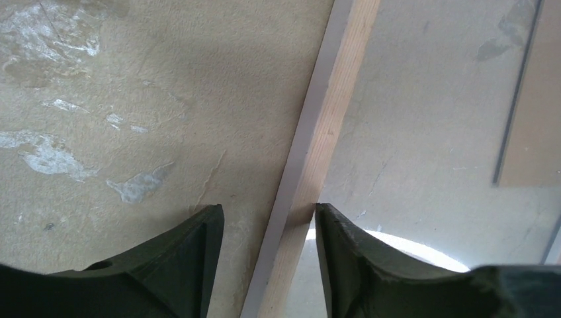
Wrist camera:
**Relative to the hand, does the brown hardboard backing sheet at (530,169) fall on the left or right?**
right

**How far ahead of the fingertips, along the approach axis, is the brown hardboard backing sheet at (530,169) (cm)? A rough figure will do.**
8

